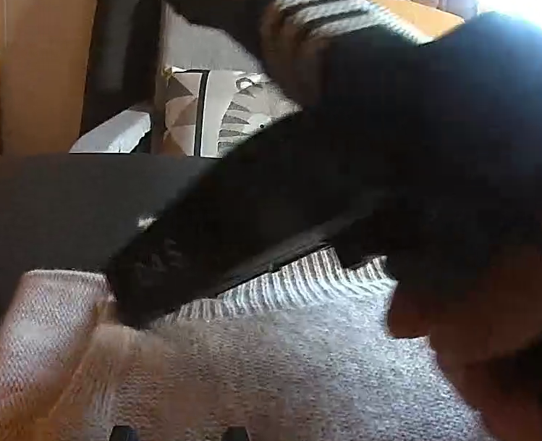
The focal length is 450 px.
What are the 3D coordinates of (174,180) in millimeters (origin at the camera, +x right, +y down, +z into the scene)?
(-87, -38, 405)

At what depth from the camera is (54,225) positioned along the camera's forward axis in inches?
11.54

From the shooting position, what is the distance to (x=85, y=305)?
175mm

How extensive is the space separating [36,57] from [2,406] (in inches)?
52.65

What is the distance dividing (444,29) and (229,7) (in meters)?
1.12

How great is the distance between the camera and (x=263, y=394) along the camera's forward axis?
0.449 ft

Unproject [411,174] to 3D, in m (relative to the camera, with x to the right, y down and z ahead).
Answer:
(0.025, -0.009, 0.075)

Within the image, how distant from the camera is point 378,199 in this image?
0.255ft

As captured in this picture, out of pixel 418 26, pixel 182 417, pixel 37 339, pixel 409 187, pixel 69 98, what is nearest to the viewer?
pixel 409 187

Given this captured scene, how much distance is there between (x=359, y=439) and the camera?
0.412 ft

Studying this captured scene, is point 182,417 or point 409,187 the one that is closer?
point 409,187

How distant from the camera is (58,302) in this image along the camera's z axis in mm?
174

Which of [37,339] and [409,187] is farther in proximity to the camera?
[37,339]

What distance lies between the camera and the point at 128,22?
99.7cm

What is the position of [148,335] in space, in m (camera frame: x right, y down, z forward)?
(-0.044, 0.042, 0.153)

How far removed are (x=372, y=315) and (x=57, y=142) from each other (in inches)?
50.74

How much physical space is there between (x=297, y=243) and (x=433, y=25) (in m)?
1.15

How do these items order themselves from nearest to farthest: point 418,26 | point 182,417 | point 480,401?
point 480,401 → point 182,417 → point 418,26

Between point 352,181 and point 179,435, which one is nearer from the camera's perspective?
point 352,181

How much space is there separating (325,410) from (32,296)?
135mm

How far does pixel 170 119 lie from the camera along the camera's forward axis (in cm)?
89.3

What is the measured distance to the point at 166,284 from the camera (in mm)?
96

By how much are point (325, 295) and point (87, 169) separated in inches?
12.59
